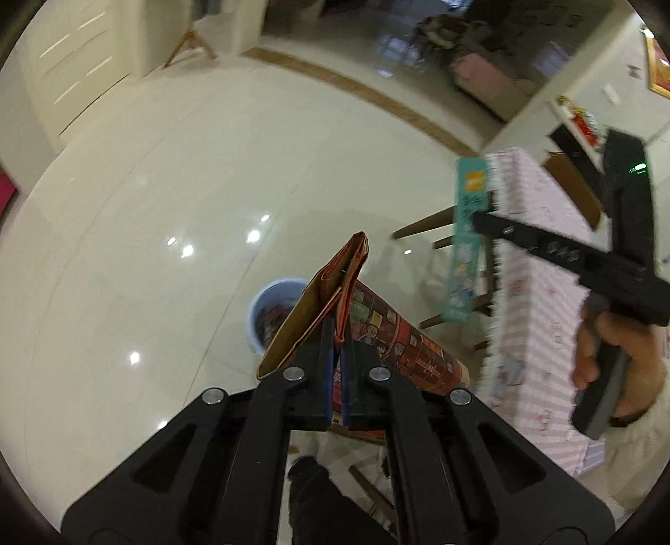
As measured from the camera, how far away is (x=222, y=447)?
51 mm

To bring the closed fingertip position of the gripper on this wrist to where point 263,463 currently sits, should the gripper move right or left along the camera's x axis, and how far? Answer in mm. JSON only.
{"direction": "left", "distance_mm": 16}

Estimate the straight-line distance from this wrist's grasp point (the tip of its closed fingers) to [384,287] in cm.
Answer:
96.7

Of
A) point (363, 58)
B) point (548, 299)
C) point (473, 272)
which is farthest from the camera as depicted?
point (363, 58)

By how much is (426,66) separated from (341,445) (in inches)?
147.38

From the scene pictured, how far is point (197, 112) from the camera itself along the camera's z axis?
114.4cm

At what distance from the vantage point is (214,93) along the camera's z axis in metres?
1.24

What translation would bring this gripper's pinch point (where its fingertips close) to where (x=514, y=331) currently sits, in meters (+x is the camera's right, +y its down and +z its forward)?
(0.275, 0.079, 0.191)

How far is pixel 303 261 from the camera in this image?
1009 millimetres

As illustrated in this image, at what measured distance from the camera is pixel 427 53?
265.7 cm

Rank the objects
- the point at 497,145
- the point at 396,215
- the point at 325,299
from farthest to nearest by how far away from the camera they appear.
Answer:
the point at 497,145, the point at 396,215, the point at 325,299

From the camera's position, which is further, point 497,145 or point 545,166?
point 497,145

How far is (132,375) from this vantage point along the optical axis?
63.2 cm

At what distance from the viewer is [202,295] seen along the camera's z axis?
32.92 inches

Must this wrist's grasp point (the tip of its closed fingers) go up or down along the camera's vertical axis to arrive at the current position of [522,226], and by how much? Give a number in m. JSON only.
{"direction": "up", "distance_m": 0.054}

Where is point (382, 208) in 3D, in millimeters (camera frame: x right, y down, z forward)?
(223, -244, 1236)

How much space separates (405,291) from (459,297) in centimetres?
91.7

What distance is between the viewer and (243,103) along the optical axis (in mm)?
1259

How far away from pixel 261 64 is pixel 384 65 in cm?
128.2

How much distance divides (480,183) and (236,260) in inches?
35.14

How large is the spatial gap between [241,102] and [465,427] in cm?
166.9

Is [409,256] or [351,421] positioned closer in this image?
[351,421]

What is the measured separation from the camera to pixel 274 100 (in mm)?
1338

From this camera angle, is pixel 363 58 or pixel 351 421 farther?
pixel 363 58

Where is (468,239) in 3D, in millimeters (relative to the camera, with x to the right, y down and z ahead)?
(110, -16, 196)

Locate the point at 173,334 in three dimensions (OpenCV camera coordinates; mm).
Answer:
(-576, 266, 749)

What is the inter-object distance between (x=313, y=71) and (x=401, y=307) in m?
1.80
